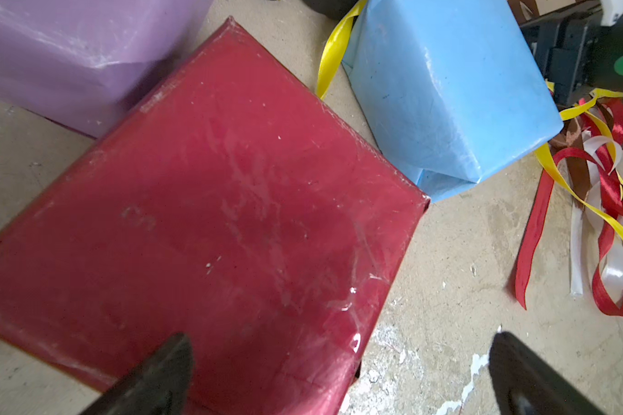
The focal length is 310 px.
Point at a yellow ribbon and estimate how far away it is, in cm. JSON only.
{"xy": [332, 48], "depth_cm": 23.3}
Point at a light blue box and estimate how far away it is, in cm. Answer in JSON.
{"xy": [446, 82], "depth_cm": 19.8}
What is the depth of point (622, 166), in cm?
44.6
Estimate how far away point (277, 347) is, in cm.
11.9
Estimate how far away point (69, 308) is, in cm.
9.6
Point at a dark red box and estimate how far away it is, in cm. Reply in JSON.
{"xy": [217, 214], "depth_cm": 12.0}
